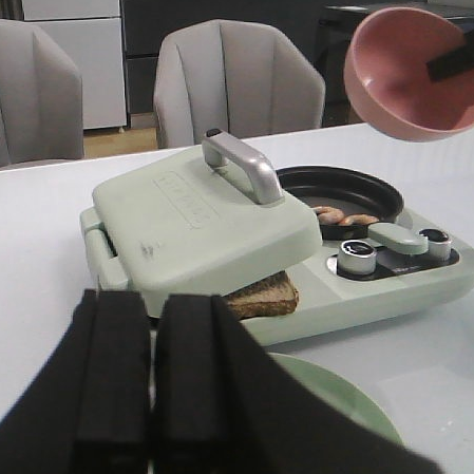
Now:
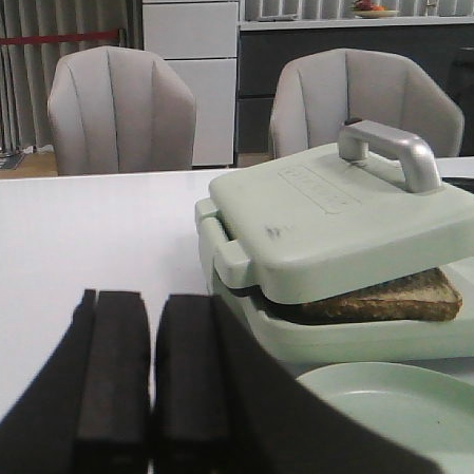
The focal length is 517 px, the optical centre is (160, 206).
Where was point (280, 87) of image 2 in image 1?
[161, 61]
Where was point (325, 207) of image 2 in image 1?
[191, 221]
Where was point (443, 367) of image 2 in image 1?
[293, 345]
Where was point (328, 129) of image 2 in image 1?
[209, 101]
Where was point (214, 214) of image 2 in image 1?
[98, 226]
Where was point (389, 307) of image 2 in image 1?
[241, 310]
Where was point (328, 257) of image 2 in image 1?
[192, 274]
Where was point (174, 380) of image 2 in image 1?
on the gripper
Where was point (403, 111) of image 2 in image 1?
[274, 80]
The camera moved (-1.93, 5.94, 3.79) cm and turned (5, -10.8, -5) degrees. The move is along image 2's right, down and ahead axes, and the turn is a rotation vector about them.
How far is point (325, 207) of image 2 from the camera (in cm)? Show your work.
Match in image 1: (191, 221)
Lens distortion: small
Corrected for the turn = (191, 221) rotated by (-5, 10.8, 5) degrees = (288, 275)
Shift in y = 275 - 207 = 68 px
Pixels from centre = 275 - 206 = 69 px
Depth = (focal length * move down - pixels from centre * move ahead) / shift = (517 * 5.94 - 69 * 3.79) / 68 = (3070.98 - 261.51) / 68 = 2809.47 / 68 = 41.3 cm
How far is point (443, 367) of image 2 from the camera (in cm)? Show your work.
Match in image 1: (293, 345)
Lens distortion: small
Corrected for the turn = (293, 345) rotated by (-5, 10.8, 5) degrees = (393, 423)
Shift in y = 423 - 367 = 56 px
Pixels from centre = 423 - 206 = 217 px
Depth = (focal length * move down - pixels from centre * move ahead) / shift = (517 * 5.94 - 217 * 3.79) / 56 = (3070.98 - 822.43) / 56 = 2248.55 / 56 = 40.2 cm
